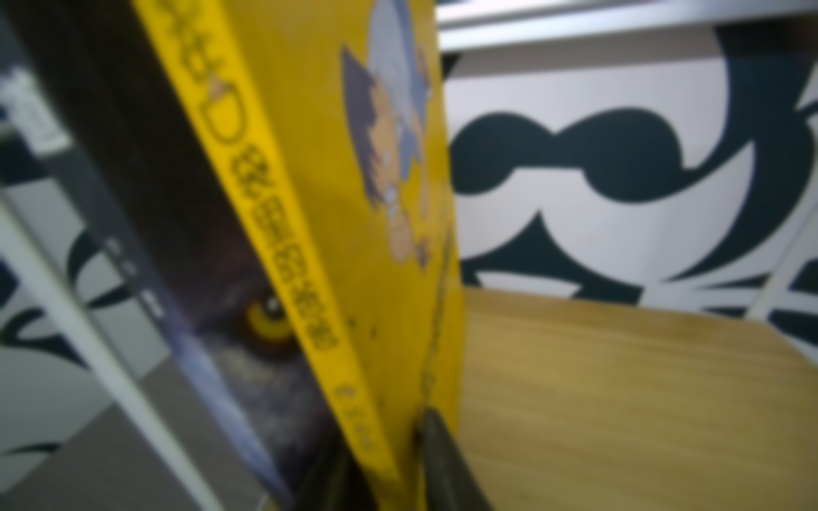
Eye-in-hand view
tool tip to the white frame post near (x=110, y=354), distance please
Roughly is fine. 8 cm
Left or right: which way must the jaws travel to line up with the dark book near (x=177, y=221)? left
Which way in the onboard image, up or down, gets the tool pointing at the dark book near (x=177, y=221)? up
